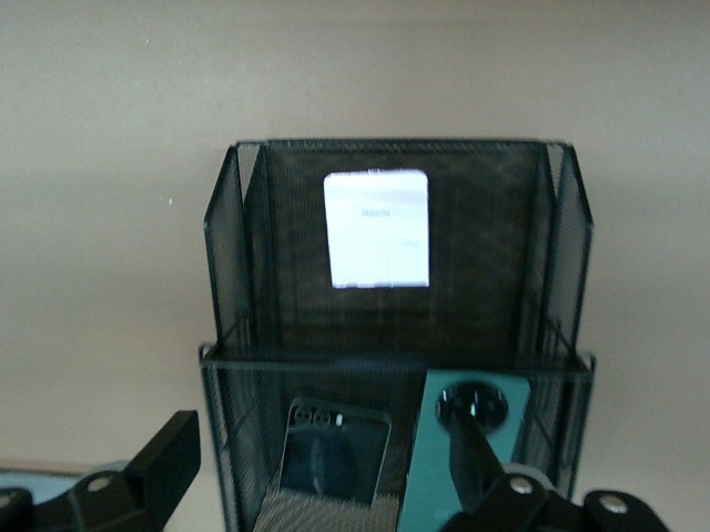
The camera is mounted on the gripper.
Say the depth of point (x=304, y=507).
~0.394 meters
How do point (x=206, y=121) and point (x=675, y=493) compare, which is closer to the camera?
point (x=206, y=121)
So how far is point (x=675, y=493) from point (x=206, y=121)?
~0.605 meters
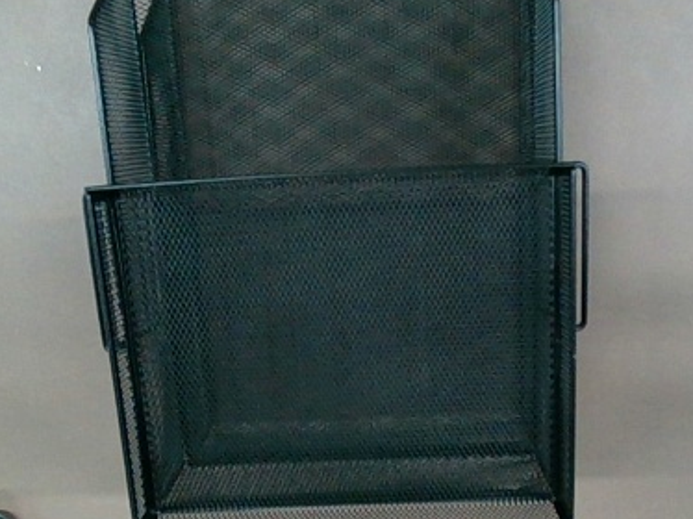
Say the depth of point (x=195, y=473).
~0.471 meters
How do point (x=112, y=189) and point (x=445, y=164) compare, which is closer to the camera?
point (x=112, y=189)
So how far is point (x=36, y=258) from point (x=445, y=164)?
~0.306 meters
